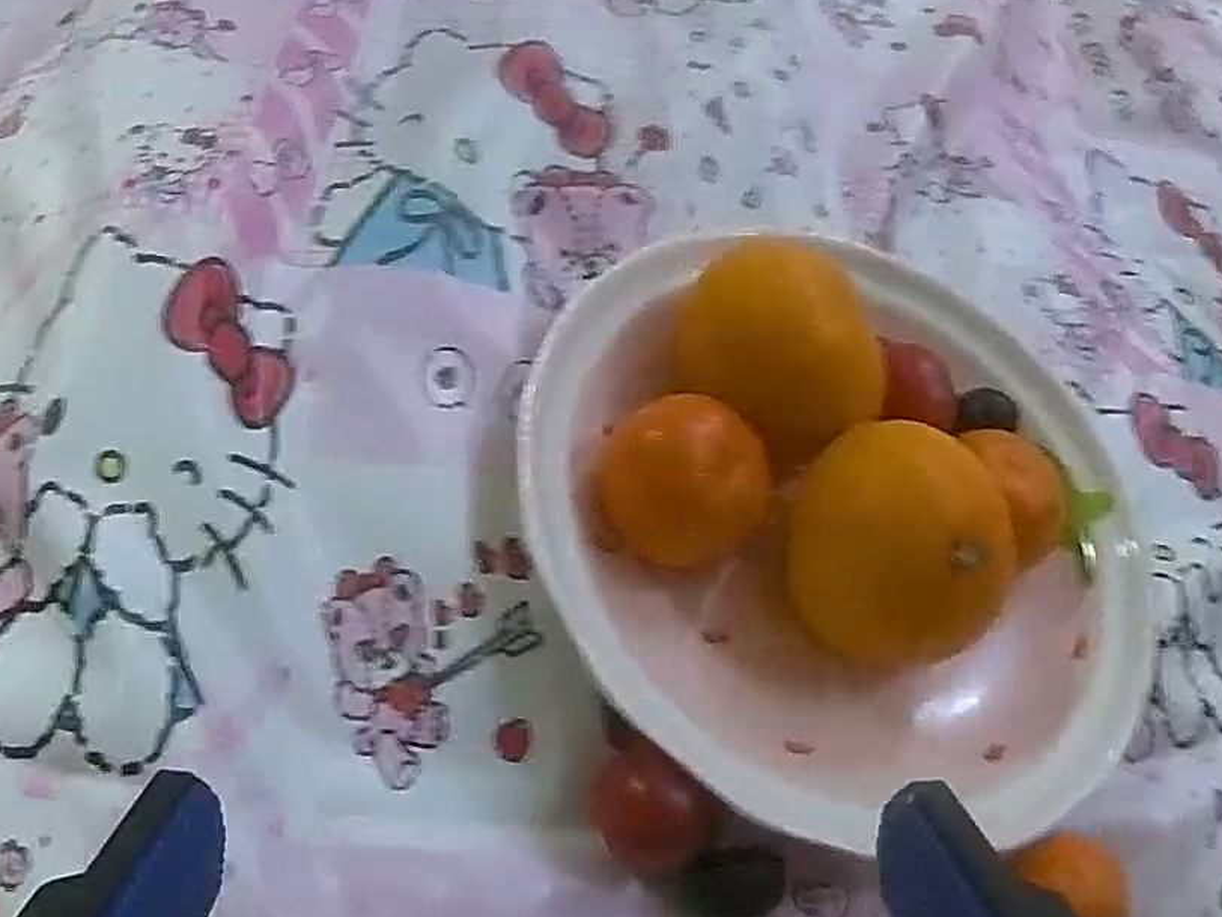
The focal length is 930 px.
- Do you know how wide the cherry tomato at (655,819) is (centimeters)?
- The width of the cherry tomato at (655,819) is 2.9 centimeters.
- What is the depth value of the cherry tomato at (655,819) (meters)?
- Along the camera's viewing axis, the cherry tomato at (655,819) is 0.196 meters out.
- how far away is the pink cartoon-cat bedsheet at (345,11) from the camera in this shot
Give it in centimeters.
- Looking through the camera, the pink cartoon-cat bedsheet at (345,11) is about 30.8 centimeters away.
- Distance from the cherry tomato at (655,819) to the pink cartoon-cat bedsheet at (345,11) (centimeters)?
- In the real scene, the pink cartoon-cat bedsheet at (345,11) and the cherry tomato at (655,819) are separated by 30.4 centimeters, point to point.
